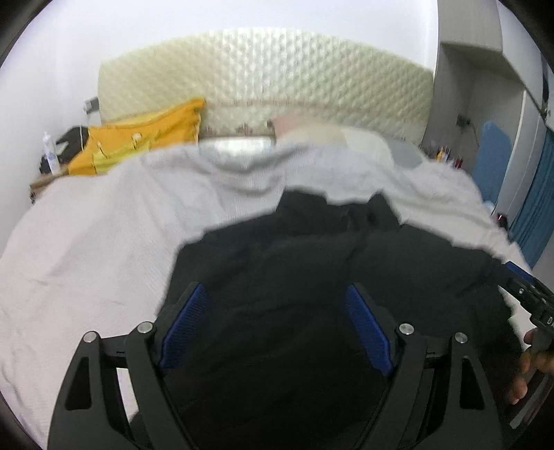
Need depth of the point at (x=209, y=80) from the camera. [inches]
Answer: 27.5 inches.
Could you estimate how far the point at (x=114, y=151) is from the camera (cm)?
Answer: 57.5 centimeters.
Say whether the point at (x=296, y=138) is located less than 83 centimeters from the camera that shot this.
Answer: Yes.
